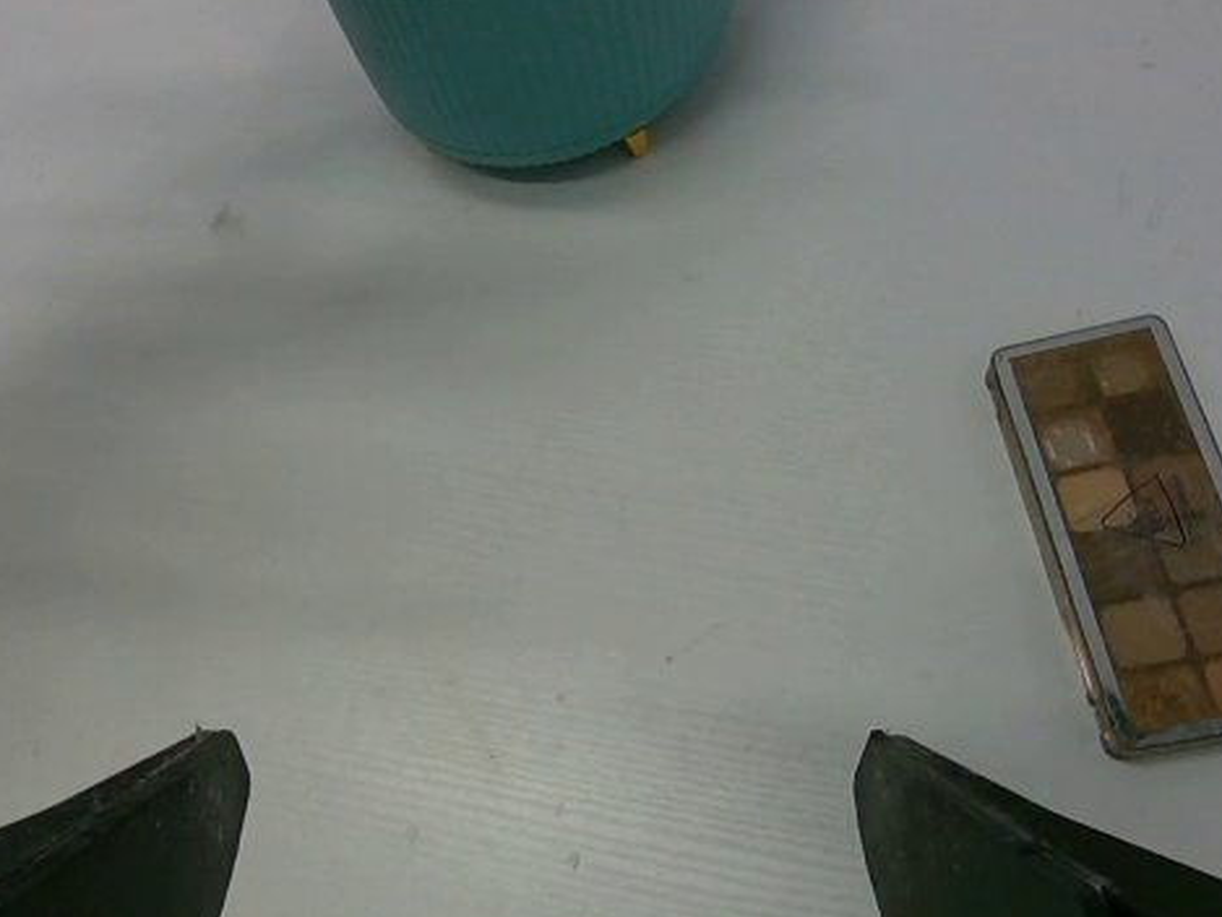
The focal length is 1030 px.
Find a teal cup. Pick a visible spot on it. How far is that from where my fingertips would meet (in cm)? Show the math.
Where the fingertips would meet: at (543, 754), depth: about 14.9 cm
Teal cup: at (509, 79), depth: about 34.0 cm
Forward = object depth - fingertip depth = 34.0 - 14.9 = 19.1 cm
Right of the fingertips: about -1.1 cm
Down from the fingertips: about -19.8 cm
Distance = sqrt(forward^2 + right^2 + down^2) = sqrt(19.1^2 + (-1.1)^2 + (-19.8)^2) = 27.5 cm
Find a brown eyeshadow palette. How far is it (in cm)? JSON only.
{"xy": [1186, 647], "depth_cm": 27.8}
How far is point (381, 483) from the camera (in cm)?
36.7
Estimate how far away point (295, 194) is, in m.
0.43
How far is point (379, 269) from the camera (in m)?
0.40
